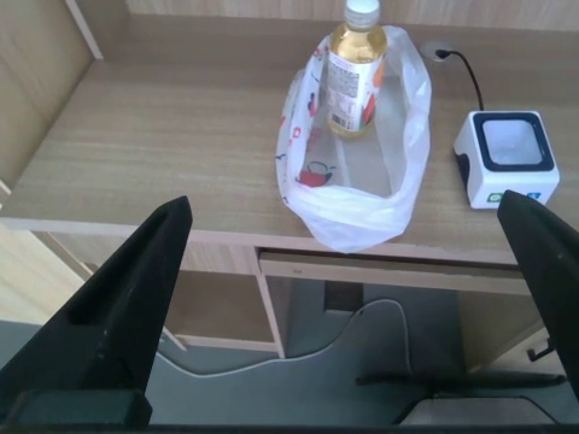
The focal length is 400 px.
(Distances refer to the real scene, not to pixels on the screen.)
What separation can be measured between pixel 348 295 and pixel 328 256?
64.0 centimetres

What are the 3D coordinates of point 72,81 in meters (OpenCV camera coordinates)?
(-0.354, -0.221, 0.666)

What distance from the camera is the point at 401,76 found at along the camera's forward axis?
0.57 metres

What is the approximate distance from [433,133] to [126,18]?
599 millimetres

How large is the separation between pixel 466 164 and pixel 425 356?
743 millimetres

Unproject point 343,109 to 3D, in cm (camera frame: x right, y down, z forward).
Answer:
(7.2, -14.5, 54.0)

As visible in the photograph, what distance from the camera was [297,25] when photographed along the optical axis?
0.74 meters

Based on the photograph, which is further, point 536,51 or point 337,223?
point 536,51

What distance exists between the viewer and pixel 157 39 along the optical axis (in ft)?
2.40

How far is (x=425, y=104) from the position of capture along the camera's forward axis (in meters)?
0.53

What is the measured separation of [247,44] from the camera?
2.351 feet

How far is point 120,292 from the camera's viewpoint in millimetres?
94

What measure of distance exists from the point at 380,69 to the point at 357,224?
0.694 ft

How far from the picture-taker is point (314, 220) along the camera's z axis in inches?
17.28

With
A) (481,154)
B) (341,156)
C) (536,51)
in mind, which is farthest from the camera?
(536,51)

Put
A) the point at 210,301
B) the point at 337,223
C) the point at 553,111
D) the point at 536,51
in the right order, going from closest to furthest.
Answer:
the point at 337,223
the point at 553,111
the point at 536,51
the point at 210,301

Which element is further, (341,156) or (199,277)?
(199,277)

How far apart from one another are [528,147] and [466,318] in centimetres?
73.8

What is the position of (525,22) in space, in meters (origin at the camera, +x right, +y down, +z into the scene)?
(0.427, -0.354, 0.710)

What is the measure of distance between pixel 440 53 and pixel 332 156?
1.000ft

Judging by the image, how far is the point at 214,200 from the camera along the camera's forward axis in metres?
0.52

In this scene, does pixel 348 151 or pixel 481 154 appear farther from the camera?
pixel 348 151

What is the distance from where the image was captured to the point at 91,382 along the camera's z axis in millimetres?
73
